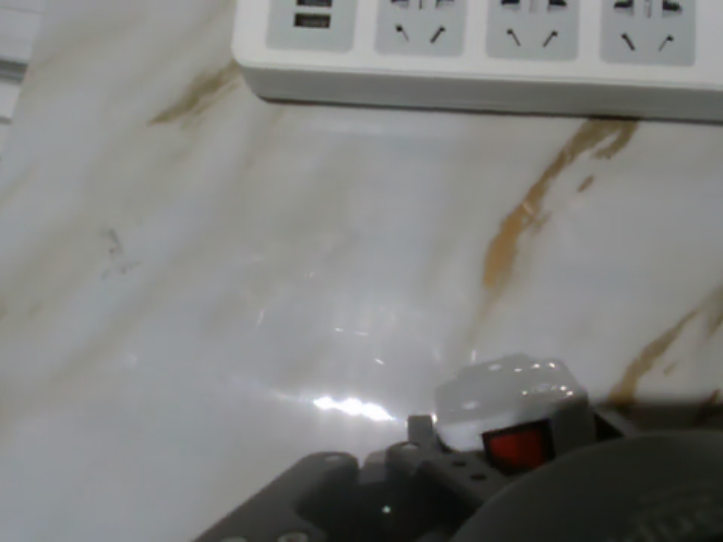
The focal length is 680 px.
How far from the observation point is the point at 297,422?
10.44 inches

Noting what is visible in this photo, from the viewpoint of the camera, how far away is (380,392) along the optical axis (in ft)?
0.865

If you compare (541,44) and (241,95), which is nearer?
(541,44)

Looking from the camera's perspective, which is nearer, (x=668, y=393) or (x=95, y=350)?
(x=668, y=393)

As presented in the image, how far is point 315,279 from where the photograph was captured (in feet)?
0.907

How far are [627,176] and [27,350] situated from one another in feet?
0.828

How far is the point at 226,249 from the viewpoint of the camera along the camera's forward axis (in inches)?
11.17

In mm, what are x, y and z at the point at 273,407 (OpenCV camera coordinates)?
(-34, 53, 268)

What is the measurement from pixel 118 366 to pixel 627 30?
235mm

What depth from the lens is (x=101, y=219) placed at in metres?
0.293

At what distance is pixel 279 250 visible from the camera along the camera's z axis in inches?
11.06

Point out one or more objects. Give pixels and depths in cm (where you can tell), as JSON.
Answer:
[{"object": "socket", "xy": [521, 54], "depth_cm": 25.2}, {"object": "bulb holder", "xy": [520, 410]}]

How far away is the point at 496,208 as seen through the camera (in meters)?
0.273

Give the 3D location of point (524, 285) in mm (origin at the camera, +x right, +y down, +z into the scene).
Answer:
(64, 6, 266)

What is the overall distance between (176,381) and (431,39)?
16.6 cm

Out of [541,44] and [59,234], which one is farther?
[59,234]

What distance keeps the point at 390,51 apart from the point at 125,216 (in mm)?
130

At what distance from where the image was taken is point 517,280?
0.266 metres
